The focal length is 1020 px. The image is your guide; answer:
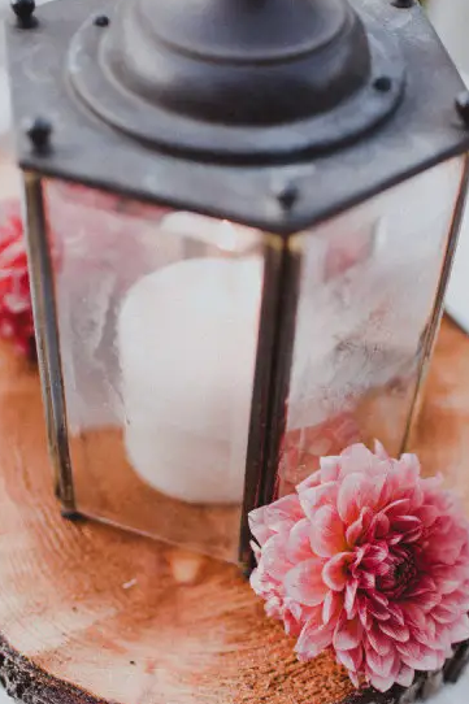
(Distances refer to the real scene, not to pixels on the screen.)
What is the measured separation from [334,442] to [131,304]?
0.46 ft

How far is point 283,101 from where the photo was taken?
17.6 inches

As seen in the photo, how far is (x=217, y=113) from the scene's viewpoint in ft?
1.47

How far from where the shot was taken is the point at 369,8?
541 millimetres

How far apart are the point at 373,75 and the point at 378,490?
0.19 metres

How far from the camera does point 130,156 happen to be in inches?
17.3

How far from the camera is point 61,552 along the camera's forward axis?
0.59 meters

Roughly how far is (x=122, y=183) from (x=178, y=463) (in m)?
0.19

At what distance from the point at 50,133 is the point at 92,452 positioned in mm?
209

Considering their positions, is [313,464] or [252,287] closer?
[252,287]

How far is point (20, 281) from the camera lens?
646 millimetres

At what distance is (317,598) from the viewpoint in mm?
483

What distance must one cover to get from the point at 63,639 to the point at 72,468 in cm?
10

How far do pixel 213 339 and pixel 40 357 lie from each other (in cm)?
10

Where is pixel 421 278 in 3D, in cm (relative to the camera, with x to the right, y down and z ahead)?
(9, -4, 52)

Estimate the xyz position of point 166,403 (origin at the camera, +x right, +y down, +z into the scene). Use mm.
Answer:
(-35, 27, 529)

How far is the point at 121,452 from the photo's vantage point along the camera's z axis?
1.91ft

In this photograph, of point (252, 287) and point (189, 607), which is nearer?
point (252, 287)

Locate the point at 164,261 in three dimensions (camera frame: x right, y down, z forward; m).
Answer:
(-0.03, -0.04, 0.47)

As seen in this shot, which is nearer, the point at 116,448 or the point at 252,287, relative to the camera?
the point at 252,287

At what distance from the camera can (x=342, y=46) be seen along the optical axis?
0.47m
